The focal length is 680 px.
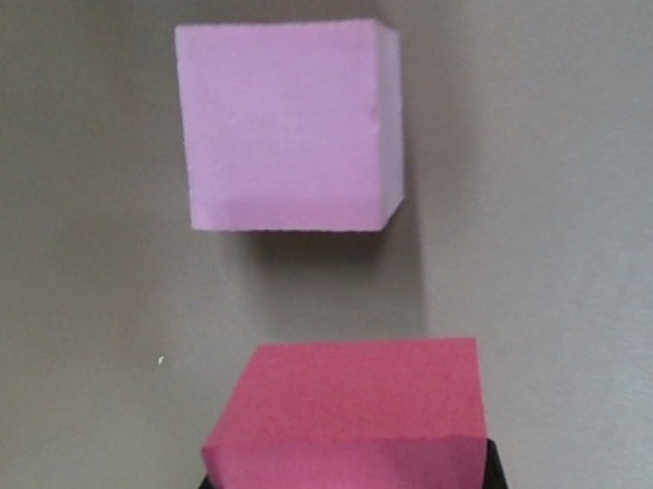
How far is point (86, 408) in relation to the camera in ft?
1.027

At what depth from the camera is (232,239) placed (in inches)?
10.94

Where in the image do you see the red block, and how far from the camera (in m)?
[350,472], 0.139 m

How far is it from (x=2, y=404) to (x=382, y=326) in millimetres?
179

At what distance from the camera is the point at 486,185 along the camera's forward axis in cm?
24.8

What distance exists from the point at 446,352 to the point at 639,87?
0.423ft

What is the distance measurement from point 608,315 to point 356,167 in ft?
0.395

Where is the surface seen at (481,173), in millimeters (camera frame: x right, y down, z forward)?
(58, -27, 248)

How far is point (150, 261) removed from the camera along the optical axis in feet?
0.950

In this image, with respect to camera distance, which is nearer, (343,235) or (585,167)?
(585,167)

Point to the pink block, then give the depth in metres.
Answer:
(293, 124), 0.201 metres

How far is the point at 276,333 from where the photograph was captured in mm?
284

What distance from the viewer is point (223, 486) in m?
0.137

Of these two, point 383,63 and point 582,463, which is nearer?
point 383,63

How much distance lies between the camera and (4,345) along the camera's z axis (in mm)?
316

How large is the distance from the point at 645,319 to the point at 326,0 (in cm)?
16.9

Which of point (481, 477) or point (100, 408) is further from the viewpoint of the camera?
point (100, 408)

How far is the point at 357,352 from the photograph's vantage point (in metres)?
0.173

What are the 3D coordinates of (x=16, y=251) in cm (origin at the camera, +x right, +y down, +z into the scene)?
(-13.1, 0.3, 30.4)
